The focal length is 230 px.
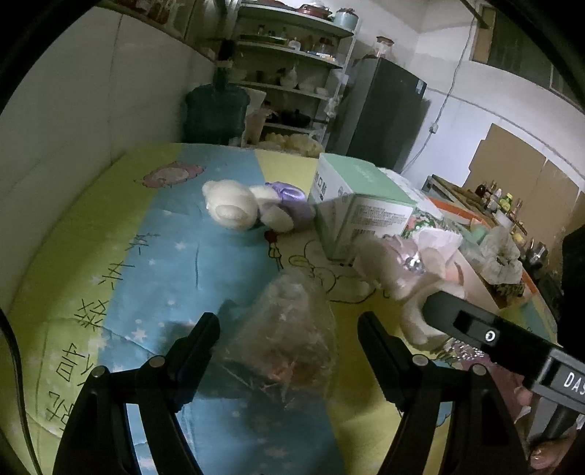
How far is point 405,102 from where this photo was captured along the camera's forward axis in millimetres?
1441

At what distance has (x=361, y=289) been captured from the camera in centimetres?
17.0

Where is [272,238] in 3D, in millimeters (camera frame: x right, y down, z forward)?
(-15, -14, 189)

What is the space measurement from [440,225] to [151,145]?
0.441 m

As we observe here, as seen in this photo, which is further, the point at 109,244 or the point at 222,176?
the point at 222,176

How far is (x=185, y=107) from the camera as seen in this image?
67.9cm

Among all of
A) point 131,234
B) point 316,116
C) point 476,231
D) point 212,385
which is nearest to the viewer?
point 212,385

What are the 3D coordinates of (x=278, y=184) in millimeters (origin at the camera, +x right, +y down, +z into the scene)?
(-11, -64, 196)

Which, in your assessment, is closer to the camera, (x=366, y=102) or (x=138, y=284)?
(x=138, y=284)

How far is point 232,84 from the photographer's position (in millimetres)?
677

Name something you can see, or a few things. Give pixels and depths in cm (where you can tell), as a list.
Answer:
- green box [360,208]: 15.3 cm
- clear plastic bag [289,329]

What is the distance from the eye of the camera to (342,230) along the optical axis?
16.7 centimetres

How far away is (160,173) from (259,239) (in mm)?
174

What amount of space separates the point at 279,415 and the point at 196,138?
931mm

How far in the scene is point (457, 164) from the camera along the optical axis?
1364 millimetres

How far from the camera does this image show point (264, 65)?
140.1cm

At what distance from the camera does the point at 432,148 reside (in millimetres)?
1592

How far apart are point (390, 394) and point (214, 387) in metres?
0.083
